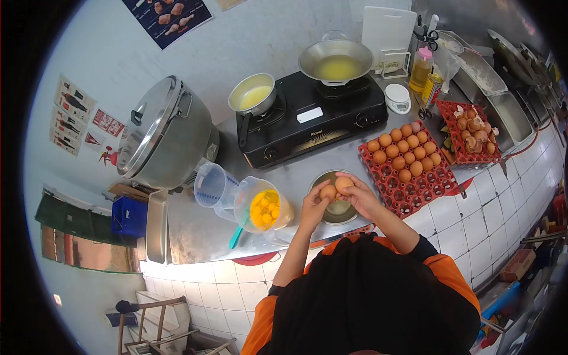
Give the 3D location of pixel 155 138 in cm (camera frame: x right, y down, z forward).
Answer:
(-46.5, -11.9, 42.6)

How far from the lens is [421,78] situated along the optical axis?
1.876 feet

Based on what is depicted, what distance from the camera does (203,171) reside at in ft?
1.947

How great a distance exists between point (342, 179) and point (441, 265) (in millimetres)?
340

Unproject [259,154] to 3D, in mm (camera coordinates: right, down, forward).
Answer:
(-159, -80, 664)

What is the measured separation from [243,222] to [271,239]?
17.6cm

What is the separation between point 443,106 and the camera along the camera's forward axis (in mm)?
529

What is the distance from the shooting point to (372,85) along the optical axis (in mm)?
596

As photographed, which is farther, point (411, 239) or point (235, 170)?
point (235, 170)

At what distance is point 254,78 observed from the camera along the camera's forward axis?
27.86 inches

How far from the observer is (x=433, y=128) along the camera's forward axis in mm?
599

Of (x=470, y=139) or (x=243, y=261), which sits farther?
(x=243, y=261)

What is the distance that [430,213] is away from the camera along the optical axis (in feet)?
3.849

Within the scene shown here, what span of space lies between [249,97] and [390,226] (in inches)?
26.57

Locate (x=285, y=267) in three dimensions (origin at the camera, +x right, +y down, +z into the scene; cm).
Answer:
(-4.3, 23.6, 42.9)

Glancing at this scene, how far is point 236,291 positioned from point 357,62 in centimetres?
196.4

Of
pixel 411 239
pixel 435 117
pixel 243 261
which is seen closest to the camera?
pixel 411 239

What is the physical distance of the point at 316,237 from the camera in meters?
0.659

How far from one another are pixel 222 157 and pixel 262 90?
39.8cm

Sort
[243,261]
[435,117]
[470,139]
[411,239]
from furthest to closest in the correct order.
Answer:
[243,261], [435,117], [470,139], [411,239]

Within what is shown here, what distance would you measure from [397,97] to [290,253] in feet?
2.339

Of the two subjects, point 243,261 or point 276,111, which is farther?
point 243,261

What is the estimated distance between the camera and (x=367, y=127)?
62.3 cm
